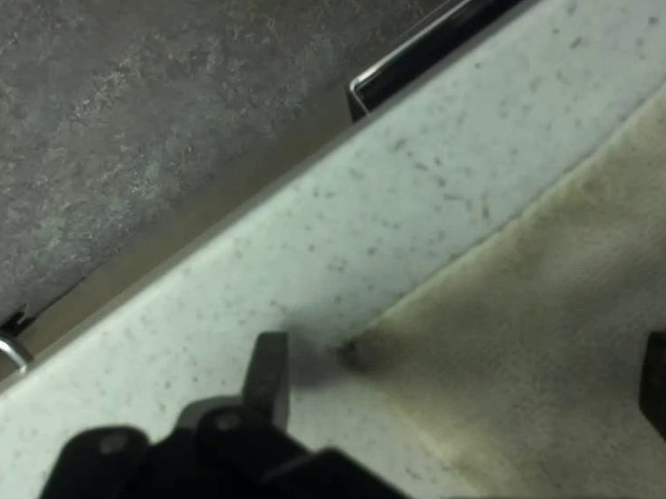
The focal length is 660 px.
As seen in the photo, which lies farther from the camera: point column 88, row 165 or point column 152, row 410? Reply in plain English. Checking point column 88, row 165 against point column 152, row 410, the farther from the camera turns out to be point column 88, row 165.
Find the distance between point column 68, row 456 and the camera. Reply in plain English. Relative to the camera, point column 68, row 456 sits at a depth of 10.4 cm.
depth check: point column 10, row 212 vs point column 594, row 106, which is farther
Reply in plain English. Of point column 10, row 212 and point column 594, row 106, the camera is farther from point column 10, row 212.
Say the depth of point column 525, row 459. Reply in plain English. The distance between the camera and point column 525, row 459 comes out to 17.4 cm.
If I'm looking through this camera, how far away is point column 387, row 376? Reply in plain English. The depth of point column 387, row 376 is 16.9 cm.
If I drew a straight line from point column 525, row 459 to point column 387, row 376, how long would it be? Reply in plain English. Going straight from point column 525, row 459 to point column 387, row 376 covers 4.4 cm.
